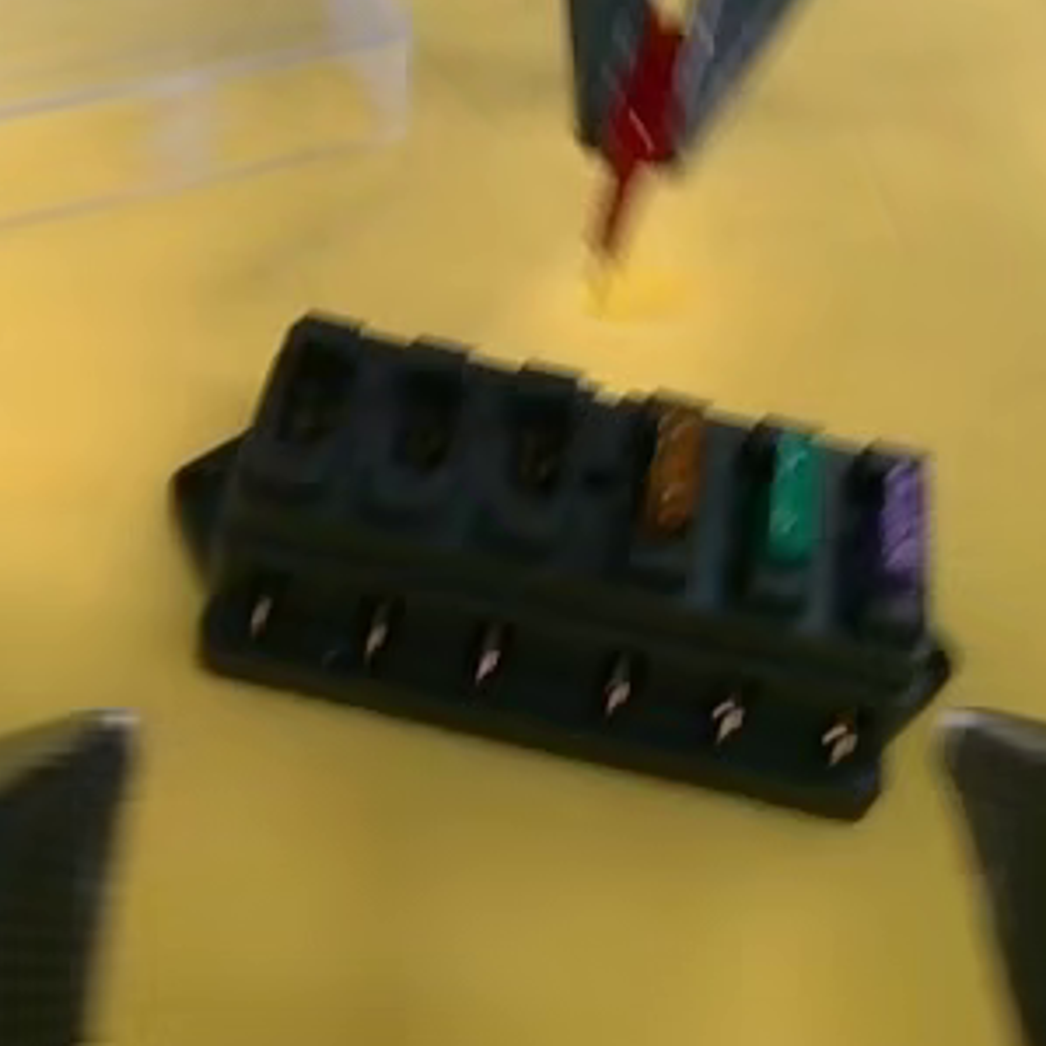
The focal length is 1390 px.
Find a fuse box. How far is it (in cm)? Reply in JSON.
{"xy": [568, 568], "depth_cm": 16.7}
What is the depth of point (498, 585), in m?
0.169
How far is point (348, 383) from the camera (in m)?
0.178
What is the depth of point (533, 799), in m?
0.183
